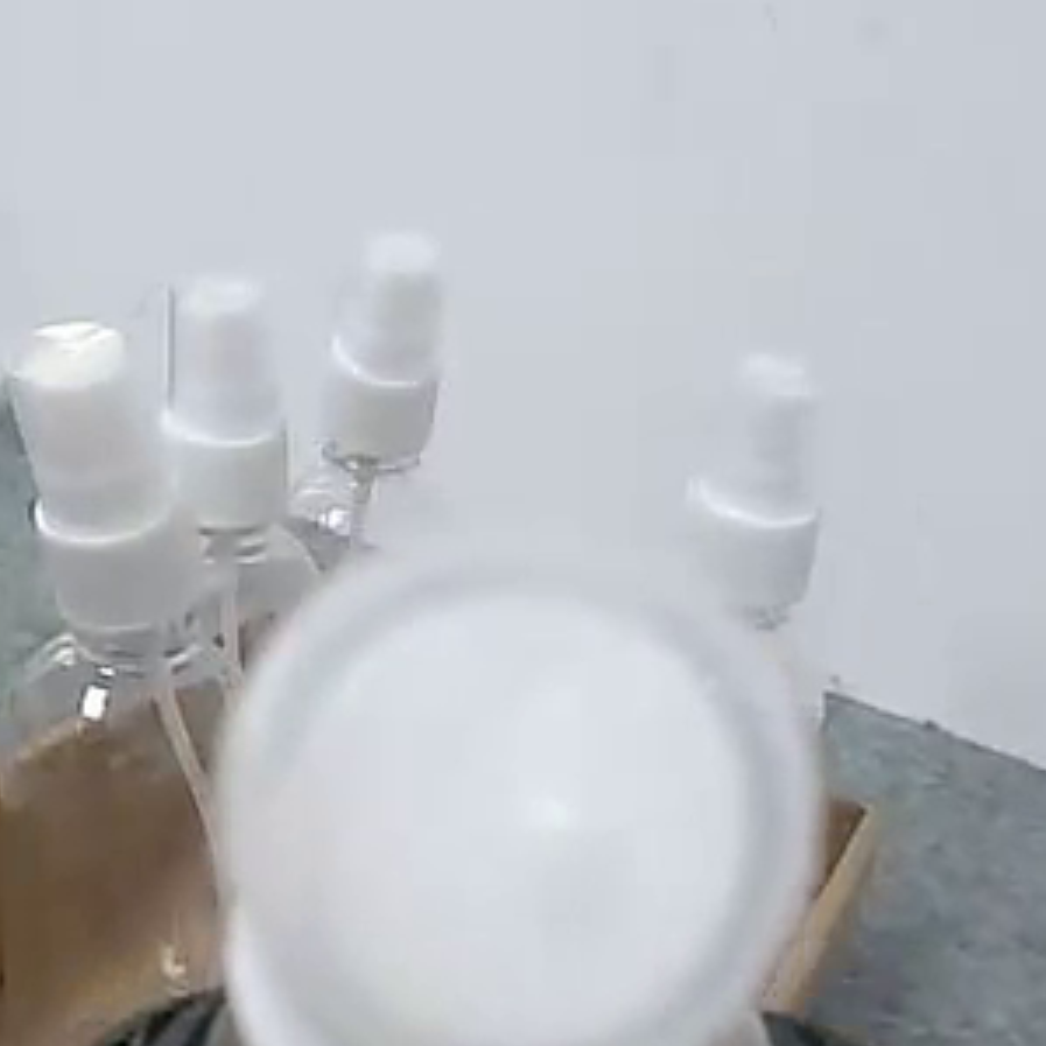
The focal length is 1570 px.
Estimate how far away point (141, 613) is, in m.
0.234
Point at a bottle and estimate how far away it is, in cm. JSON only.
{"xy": [428, 995], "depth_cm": 8.2}
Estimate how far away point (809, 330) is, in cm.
44.1
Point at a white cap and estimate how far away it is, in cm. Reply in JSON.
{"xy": [379, 386], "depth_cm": 30.2}
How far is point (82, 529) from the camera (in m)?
0.224
